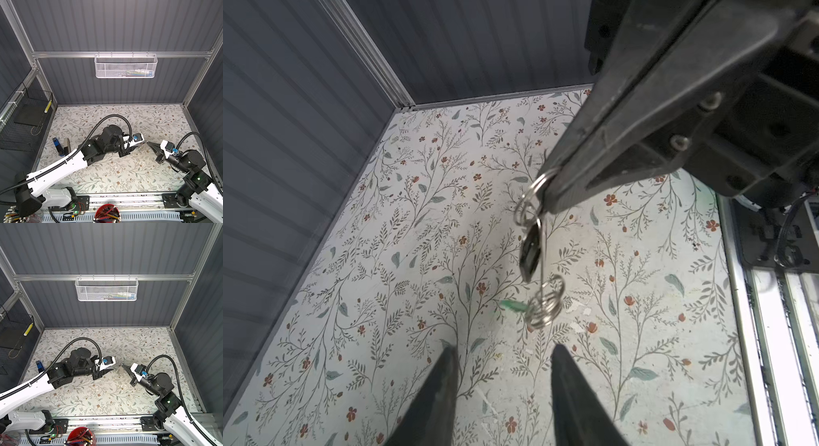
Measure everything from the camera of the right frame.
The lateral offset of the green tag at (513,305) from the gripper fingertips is 0.019 m to the right.
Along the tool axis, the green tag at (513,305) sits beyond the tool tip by 0.218 m.
